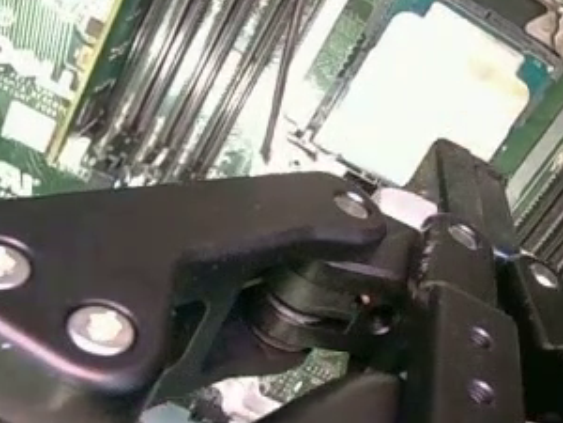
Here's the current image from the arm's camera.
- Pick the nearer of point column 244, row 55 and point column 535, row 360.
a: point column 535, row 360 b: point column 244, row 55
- a
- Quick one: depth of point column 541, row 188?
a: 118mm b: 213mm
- b
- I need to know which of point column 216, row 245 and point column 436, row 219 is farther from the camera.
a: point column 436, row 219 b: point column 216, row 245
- a
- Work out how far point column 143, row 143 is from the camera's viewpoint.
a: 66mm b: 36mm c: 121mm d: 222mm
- d
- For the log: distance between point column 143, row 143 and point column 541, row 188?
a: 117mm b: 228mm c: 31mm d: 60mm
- a
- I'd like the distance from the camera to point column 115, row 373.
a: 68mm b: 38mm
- a
